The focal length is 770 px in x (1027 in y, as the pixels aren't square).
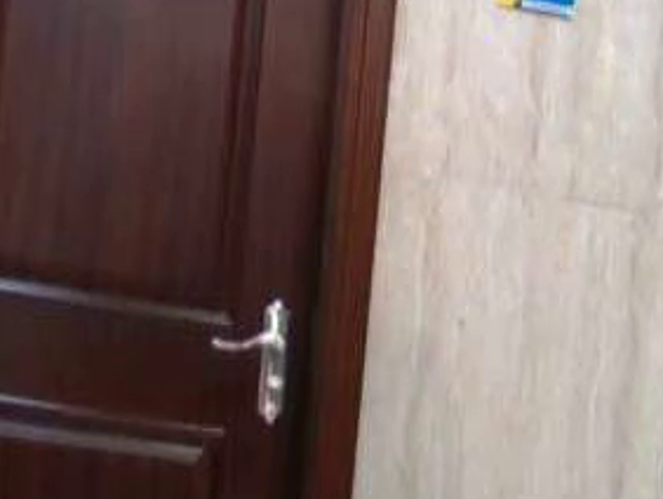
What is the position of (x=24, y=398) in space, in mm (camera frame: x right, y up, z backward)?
(-471, -172, -1134)

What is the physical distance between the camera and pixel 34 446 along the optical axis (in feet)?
3.718

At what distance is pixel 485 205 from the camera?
118.6 centimetres

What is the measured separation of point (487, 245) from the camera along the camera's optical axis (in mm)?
1183

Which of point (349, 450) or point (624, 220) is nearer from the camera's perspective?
point (349, 450)

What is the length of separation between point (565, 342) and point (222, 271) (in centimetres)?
52.1

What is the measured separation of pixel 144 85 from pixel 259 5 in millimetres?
203

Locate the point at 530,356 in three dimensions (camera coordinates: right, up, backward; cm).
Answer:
(29.1, -12.1, -118.9)

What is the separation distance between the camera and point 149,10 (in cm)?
119.5

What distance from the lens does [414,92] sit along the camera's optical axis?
46.19 inches

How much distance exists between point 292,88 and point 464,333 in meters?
0.385

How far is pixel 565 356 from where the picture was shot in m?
1.199

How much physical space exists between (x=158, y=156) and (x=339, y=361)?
369mm

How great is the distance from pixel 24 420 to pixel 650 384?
95.0cm

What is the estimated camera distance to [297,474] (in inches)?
46.03

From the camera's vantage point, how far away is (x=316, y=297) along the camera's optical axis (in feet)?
3.743

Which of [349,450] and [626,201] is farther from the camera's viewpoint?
[626,201]

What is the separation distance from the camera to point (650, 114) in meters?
1.241

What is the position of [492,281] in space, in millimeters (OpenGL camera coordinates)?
(234, -38, -1182)

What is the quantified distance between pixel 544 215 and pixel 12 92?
816mm
